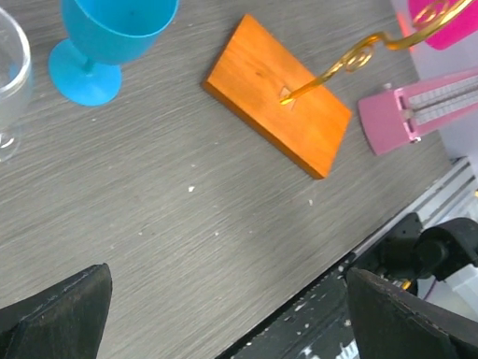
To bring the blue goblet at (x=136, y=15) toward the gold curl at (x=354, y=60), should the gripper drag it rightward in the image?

Yes

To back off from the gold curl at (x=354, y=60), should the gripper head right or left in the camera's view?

Left

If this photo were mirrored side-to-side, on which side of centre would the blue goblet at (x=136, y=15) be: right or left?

Right

